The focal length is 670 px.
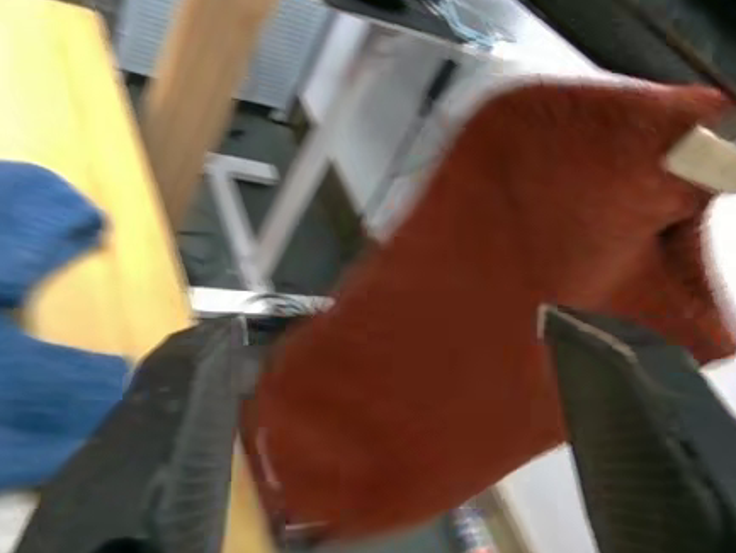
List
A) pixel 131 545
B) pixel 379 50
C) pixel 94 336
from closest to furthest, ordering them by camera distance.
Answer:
pixel 131 545 < pixel 94 336 < pixel 379 50

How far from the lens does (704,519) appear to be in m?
0.064

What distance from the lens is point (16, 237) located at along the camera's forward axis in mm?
320

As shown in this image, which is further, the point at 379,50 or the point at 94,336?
the point at 379,50

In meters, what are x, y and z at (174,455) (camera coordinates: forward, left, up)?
(0.065, 0.019, -0.017)

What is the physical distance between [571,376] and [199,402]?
5.3cm

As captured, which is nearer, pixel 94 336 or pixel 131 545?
pixel 131 545

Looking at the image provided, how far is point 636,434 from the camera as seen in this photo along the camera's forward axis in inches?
2.95

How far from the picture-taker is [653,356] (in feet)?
0.263

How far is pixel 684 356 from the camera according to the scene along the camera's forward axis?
82 mm

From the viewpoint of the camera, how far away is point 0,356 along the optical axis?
0.274 meters

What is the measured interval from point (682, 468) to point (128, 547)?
0.053 meters

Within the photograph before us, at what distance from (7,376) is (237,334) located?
218 millimetres

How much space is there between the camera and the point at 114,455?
0.219 ft

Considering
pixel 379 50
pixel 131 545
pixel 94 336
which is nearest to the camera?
pixel 131 545

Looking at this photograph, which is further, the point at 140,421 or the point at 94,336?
the point at 94,336

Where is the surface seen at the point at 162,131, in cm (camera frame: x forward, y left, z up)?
(49.0, 15.4, 10.8)

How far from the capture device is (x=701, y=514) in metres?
0.065

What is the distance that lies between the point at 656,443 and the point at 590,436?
0.060 feet

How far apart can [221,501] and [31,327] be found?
0.258m

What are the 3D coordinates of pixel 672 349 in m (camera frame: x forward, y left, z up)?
(0.083, -0.037, -0.009)

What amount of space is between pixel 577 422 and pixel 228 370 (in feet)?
0.160

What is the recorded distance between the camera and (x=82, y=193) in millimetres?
389
